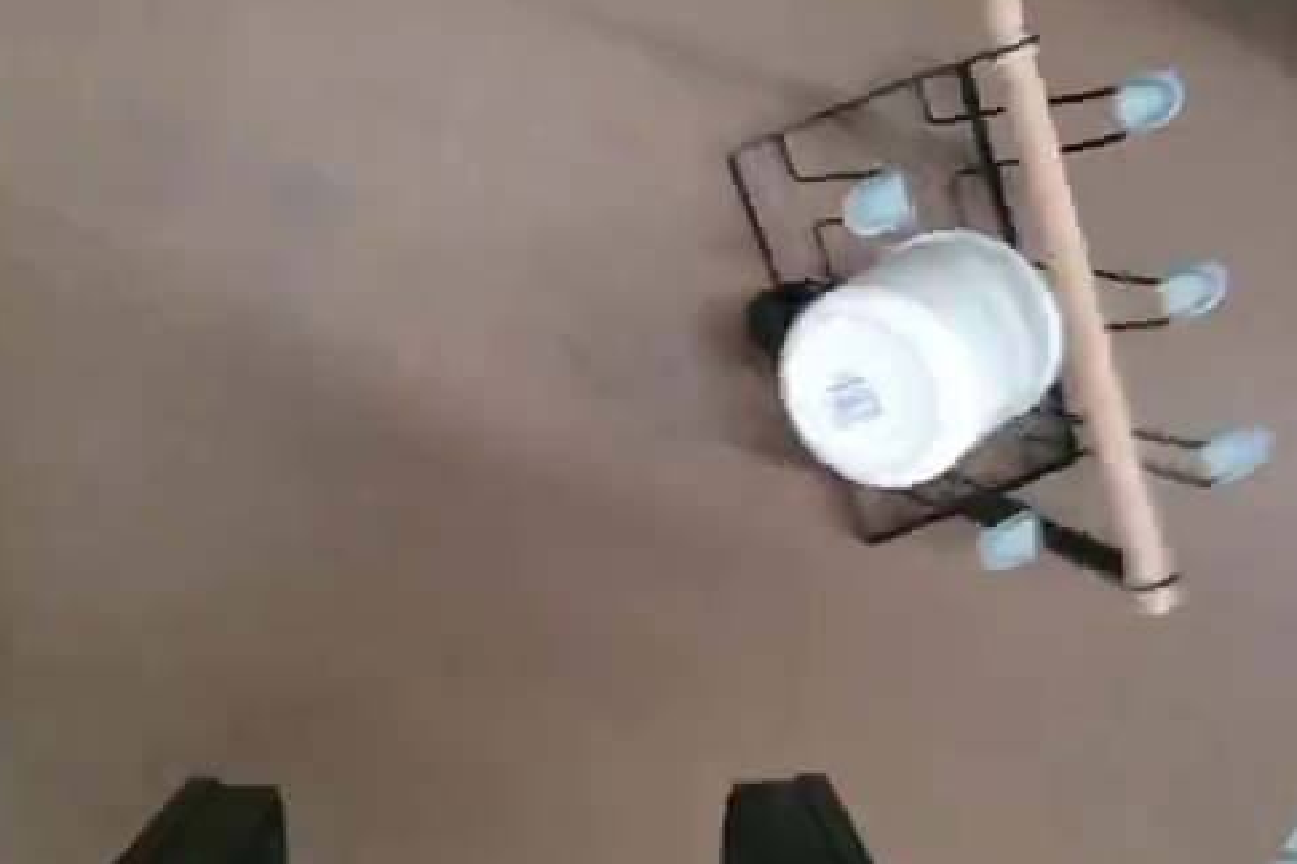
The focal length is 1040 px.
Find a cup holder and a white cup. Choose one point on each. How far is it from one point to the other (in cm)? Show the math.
Cup holder: pixel (1068, 330), depth ≈ 39.2 cm
White cup: pixel (915, 359), depth ≈ 40.2 cm
Gap in the image plane ≈ 5.6 cm
Depth gap = 40.2 - 39.2 = 1.0 cm
Total distance = sqrt(gap in the image plane^2 + depth gap^2) = sqrt(5.6^2 + 1.0^2) = 5.7 cm
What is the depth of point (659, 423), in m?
0.560
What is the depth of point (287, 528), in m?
0.553
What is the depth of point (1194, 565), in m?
0.607
